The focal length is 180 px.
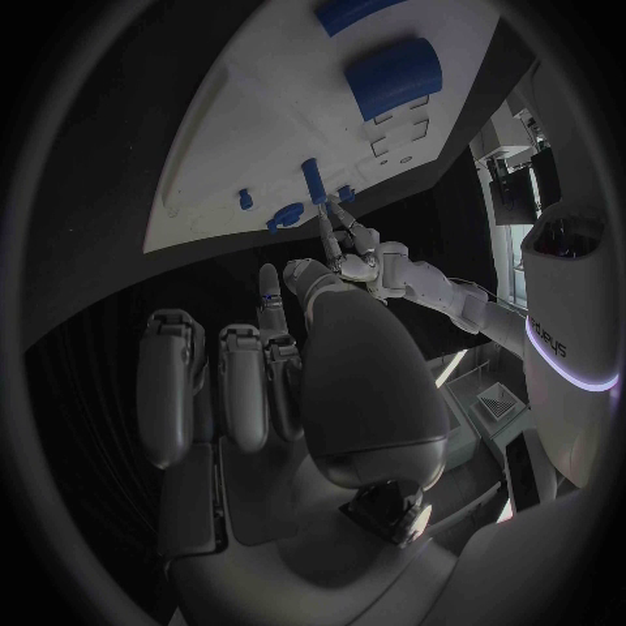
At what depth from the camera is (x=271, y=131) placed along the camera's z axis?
0.097m

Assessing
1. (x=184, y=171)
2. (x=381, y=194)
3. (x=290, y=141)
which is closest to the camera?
(x=184, y=171)

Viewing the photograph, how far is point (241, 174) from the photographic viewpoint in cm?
12.9

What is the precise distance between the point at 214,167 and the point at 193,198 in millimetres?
38

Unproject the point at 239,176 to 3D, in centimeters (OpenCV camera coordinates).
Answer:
(-6.1, -9.6, 13.0)

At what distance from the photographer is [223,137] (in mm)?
82

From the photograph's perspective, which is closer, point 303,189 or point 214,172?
point 214,172

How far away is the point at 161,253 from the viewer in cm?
20.3

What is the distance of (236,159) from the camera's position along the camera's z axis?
0.108 m

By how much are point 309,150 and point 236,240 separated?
277mm

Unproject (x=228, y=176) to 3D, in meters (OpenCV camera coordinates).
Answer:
(-0.068, -0.092, 0.122)

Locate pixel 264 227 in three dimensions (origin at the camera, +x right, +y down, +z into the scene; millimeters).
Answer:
(-94, -142, 344)

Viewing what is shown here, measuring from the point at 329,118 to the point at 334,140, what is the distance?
0.037 m

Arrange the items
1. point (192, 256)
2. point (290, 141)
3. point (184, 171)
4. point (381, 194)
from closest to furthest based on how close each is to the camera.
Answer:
point (184, 171)
point (290, 141)
point (192, 256)
point (381, 194)

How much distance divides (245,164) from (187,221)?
11.0 cm

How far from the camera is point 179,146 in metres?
0.079

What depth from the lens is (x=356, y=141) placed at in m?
0.162

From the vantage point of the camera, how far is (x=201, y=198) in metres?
0.129

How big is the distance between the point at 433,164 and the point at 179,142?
498mm

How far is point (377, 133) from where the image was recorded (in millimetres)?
133

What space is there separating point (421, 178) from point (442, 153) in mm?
173

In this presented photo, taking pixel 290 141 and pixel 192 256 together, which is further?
pixel 192 256

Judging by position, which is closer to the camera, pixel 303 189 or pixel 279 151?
pixel 279 151
